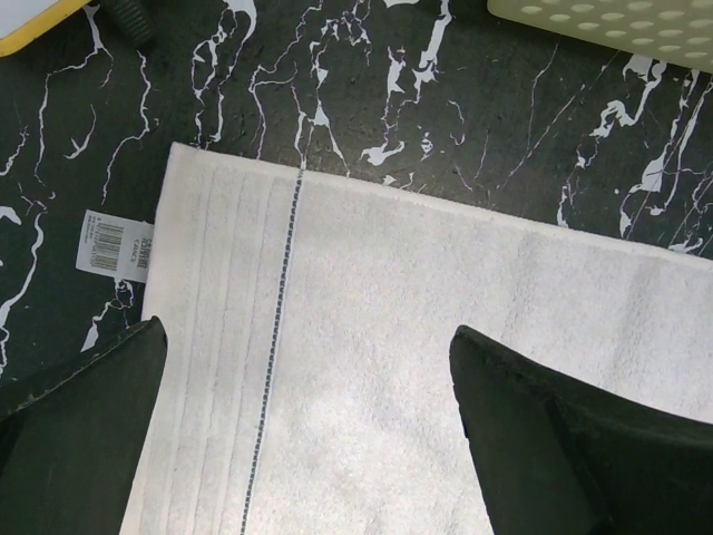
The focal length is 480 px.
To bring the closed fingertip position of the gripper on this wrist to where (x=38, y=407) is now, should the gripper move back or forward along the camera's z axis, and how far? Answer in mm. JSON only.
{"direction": "back", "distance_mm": 70}

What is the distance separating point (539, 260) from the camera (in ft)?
0.91

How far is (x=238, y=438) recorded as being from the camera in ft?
0.84

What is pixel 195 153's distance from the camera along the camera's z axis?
0.22 meters

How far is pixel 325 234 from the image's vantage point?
248 millimetres

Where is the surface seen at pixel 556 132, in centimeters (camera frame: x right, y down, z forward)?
(10.5, -7.2, 26.6)

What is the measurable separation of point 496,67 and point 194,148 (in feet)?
0.52

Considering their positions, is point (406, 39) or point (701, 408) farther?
point (701, 408)

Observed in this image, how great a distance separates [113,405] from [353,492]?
204mm

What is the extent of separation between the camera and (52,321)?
0.23 metres

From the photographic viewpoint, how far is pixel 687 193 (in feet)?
0.95

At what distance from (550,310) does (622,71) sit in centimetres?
13.3

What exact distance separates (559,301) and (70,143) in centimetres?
27.0

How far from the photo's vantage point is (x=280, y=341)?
0.25 metres

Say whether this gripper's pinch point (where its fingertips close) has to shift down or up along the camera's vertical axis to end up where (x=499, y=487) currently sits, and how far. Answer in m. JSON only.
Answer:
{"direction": "down", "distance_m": 0.029}

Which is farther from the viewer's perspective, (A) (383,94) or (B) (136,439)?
(A) (383,94)

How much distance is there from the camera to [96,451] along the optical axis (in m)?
0.10

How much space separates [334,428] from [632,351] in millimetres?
184

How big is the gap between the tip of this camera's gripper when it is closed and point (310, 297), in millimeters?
105

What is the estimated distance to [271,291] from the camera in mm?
247

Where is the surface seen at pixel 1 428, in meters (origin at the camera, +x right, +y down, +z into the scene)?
(-0.054, 0.025, 0.068)

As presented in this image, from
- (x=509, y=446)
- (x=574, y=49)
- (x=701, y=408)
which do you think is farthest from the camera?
(x=701, y=408)

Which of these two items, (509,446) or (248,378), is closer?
(509,446)

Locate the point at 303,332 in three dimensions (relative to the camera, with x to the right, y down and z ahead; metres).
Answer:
(-0.029, 0.035, 0.255)

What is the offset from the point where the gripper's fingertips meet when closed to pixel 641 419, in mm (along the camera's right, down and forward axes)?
(61, 4, -69)

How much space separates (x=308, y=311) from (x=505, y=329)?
11.3 centimetres

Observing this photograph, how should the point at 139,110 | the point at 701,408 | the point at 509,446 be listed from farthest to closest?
1. the point at 701,408
2. the point at 139,110
3. the point at 509,446
